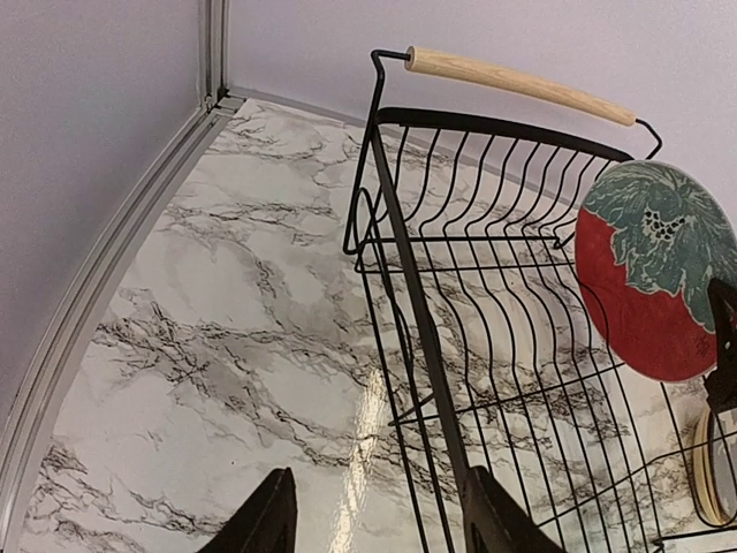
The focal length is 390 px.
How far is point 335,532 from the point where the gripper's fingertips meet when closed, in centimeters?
20.9

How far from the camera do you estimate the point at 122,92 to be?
31.0cm

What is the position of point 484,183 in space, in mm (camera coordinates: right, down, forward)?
(143, -132, 486)

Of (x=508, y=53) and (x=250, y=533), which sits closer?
(x=250, y=533)

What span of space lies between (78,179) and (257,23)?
296 millimetres

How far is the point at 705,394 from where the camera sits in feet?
1.359

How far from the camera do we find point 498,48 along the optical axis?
1.268 feet

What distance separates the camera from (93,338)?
0.273m

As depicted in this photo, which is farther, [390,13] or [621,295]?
[390,13]

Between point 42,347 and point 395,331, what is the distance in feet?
1.115

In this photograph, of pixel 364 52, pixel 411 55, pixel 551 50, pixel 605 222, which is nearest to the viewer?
pixel 411 55

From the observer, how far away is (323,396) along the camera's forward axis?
0.304 meters

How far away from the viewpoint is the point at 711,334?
0.248 meters

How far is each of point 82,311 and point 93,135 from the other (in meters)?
0.171

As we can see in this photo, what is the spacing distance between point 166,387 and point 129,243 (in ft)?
0.519

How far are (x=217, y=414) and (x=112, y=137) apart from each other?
11.83 inches

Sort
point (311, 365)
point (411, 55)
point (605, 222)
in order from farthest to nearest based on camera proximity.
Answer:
point (605, 222) > point (311, 365) > point (411, 55)

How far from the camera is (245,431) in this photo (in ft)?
0.899

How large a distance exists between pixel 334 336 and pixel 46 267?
0.289m

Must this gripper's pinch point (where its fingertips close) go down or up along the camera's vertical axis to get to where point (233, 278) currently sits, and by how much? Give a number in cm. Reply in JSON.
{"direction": "up", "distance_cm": 5.9}

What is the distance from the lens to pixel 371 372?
0.324 metres

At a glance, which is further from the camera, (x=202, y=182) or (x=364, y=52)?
(x=364, y=52)

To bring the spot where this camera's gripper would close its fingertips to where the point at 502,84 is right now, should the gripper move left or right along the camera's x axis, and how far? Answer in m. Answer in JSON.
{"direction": "right", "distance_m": 0.093}

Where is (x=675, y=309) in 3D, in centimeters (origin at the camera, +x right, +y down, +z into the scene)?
(27.3, 2.2, 28.1)

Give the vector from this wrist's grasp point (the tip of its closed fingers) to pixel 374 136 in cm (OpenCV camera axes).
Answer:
(-0.1, -15.0, 15.0)

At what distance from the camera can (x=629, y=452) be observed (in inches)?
13.42

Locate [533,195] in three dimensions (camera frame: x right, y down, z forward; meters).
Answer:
(0.222, -0.126, 0.507)
